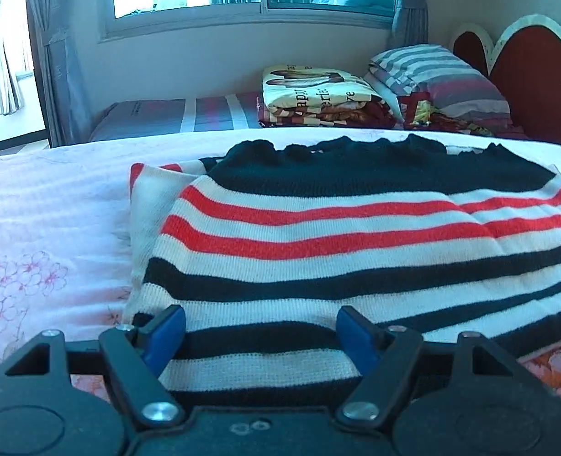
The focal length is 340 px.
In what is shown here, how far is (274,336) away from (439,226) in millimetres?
144

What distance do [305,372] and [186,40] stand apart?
170.6cm

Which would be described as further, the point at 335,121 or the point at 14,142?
the point at 14,142

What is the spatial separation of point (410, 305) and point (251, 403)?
10.2 centimetres

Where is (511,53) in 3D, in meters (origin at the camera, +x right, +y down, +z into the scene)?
(1.144, -0.848, 1.210)

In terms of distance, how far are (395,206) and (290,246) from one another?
9.5cm

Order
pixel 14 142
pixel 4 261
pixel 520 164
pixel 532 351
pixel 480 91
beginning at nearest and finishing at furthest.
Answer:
pixel 532 351, pixel 4 261, pixel 520 164, pixel 480 91, pixel 14 142

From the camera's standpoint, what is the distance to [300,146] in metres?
0.32

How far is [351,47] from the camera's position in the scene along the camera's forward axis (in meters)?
1.61

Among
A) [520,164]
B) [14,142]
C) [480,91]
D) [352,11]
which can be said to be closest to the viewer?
[520,164]

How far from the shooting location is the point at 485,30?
53.28 inches

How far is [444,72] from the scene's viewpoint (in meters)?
1.20

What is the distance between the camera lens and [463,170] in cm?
31.5

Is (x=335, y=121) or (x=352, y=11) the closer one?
(x=335, y=121)

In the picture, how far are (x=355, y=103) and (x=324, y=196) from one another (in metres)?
1.00

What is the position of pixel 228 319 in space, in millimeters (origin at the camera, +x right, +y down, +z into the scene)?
(-26, 46, 165)

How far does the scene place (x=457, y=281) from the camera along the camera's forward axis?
7.52 inches

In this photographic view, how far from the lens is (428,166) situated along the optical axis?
0.32m

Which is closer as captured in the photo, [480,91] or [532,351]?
[532,351]

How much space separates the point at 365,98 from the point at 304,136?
34.08 inches

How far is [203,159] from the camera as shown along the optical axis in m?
0.32

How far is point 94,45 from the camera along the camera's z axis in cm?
134.4

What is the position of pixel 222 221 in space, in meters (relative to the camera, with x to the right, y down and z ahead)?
(-0.039, -0.004, 0.227)
